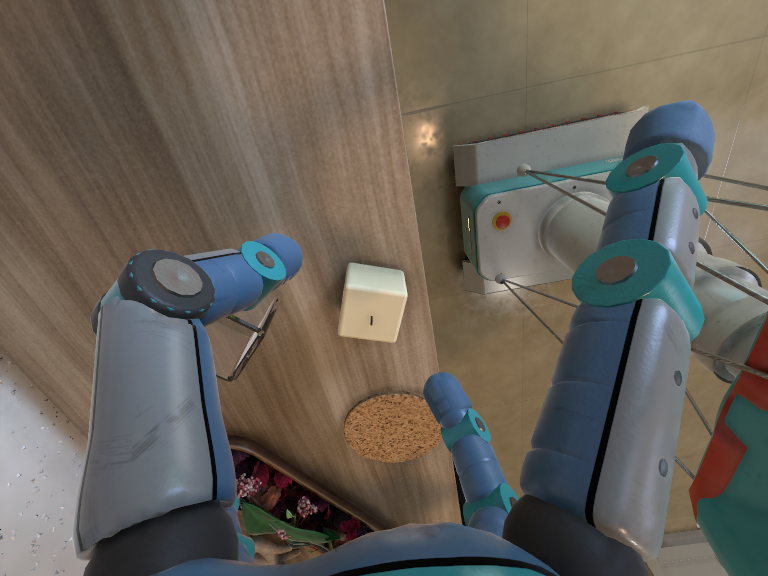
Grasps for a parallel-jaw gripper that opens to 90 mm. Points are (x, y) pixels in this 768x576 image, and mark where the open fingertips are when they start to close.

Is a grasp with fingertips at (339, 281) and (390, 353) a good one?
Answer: No

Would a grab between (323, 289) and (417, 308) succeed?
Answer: Yes

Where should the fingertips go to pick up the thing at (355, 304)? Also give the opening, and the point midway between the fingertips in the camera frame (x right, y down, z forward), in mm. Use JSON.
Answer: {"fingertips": [[327, 292], [414, 304]], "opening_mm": 64, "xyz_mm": [-9, 8, 243]}

